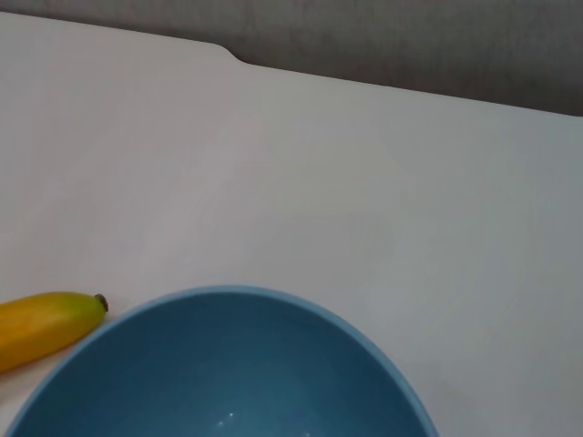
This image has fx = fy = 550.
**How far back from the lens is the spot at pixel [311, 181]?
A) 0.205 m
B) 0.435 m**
B

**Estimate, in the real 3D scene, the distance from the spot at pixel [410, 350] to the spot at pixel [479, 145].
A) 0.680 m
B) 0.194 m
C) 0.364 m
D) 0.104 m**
B

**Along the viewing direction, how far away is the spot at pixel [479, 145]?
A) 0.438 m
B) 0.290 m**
A

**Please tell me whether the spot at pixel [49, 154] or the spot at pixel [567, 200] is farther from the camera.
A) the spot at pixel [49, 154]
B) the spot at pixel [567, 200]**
A

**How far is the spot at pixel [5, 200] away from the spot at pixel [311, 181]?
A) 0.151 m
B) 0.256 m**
B

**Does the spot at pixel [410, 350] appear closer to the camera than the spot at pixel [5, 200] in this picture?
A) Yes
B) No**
A

